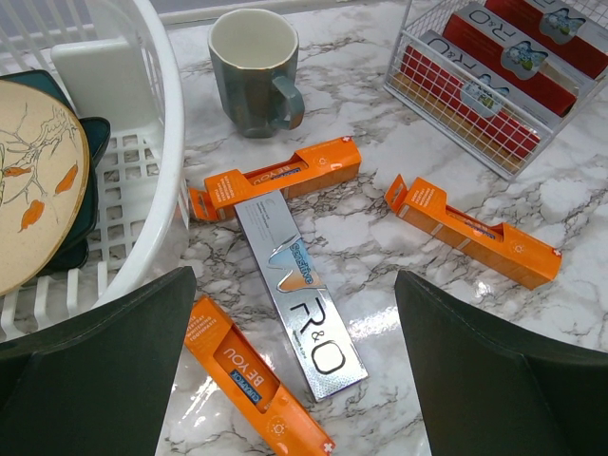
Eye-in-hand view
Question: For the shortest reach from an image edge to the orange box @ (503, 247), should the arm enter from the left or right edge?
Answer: right

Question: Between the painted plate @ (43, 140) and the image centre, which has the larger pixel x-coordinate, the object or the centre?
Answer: the centre

